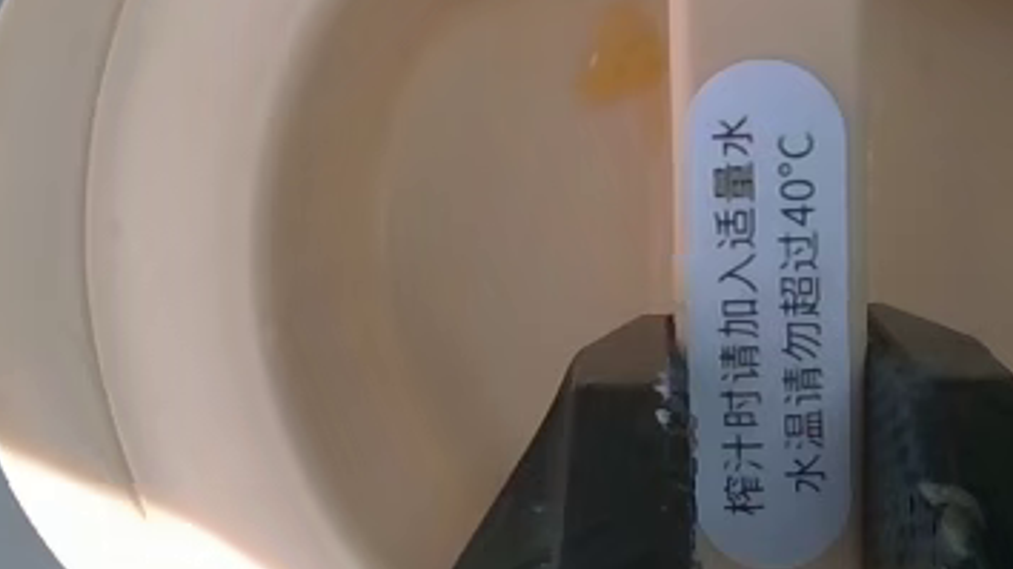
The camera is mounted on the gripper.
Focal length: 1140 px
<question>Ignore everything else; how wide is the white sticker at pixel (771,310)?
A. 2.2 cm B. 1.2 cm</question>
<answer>B</answer>
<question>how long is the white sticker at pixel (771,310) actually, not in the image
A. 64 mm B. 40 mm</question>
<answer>B</answer>
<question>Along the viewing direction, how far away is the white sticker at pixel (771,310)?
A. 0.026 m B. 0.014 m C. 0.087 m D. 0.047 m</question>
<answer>C</answer>
